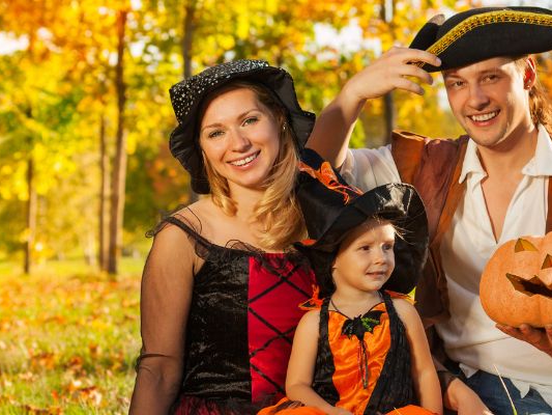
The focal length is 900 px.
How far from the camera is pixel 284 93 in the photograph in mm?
3383

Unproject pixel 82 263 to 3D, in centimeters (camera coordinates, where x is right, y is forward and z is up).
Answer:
(-983, 4545, -281)

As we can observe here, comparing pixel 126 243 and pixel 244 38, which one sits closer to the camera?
pixel 244 38

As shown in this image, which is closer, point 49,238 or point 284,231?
point 284,231

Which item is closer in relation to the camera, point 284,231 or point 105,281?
point 284,231

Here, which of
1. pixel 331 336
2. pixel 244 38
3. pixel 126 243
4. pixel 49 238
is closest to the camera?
pixel 331 336

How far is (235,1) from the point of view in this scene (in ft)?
42.8

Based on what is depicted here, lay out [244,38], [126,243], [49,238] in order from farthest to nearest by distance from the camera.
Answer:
1. [126,243]
2. [49,238]
3. [244,38]

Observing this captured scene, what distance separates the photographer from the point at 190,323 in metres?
3.44

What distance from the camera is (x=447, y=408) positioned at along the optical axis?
10.6 feet

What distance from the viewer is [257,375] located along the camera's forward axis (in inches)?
131

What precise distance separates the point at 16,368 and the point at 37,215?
28810mm

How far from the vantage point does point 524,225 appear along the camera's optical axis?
3445 mm

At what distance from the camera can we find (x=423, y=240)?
3.33 metres

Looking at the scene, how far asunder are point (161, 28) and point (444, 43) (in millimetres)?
11939

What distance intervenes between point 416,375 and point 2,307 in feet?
30.7

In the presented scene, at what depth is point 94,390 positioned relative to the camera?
5635 mm

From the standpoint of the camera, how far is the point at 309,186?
3283mm

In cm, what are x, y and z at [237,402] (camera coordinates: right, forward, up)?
(-14, 337, -73)

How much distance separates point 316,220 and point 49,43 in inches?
570

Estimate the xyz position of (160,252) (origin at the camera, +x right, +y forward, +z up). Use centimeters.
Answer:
(-43, 331, -17)

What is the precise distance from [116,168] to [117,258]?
1736 millimetres

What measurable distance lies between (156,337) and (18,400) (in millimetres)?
2586
